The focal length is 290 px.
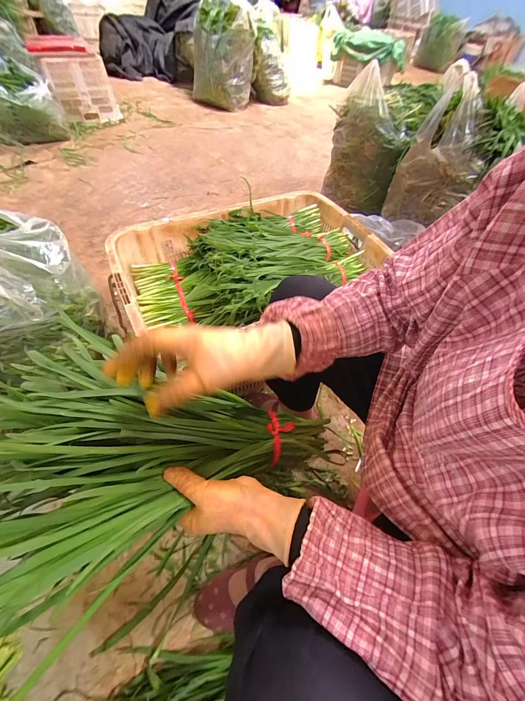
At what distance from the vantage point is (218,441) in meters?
0.379

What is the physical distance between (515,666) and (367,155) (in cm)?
136.4

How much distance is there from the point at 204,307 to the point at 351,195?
0.946m

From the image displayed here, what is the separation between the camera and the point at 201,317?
0.746 meters

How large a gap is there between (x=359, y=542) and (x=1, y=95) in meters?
2.449

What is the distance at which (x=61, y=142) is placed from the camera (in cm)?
172.6

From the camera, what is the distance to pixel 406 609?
9.51 inches

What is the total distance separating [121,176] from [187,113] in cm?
107.6

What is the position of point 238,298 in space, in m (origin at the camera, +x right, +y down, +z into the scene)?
(-0.052, -0.112, 0.615)

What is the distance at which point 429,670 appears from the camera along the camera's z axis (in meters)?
0.214

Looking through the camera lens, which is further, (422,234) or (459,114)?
(459,114)

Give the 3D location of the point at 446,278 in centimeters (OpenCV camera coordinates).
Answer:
(17.6, -6.9, 27.5)

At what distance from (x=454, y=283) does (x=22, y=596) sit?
46.2 cm

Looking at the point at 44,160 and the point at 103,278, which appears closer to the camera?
the point at 103,278

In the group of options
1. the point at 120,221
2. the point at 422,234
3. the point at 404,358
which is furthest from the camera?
the point at 120,221

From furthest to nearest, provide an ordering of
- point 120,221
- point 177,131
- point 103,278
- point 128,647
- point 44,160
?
point 177,131 → point 44,160 → point 120,221 → point 103,278 → point 128,647

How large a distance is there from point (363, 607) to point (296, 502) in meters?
0.104

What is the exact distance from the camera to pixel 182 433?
0.358 metres

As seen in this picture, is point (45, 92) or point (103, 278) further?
point (45, 92)

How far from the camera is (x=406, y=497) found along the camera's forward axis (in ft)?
1.054

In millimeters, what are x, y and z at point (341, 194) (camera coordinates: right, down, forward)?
(353, -701, 1286)

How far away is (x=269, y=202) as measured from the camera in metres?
0.871

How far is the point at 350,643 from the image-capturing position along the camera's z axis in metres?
0.248
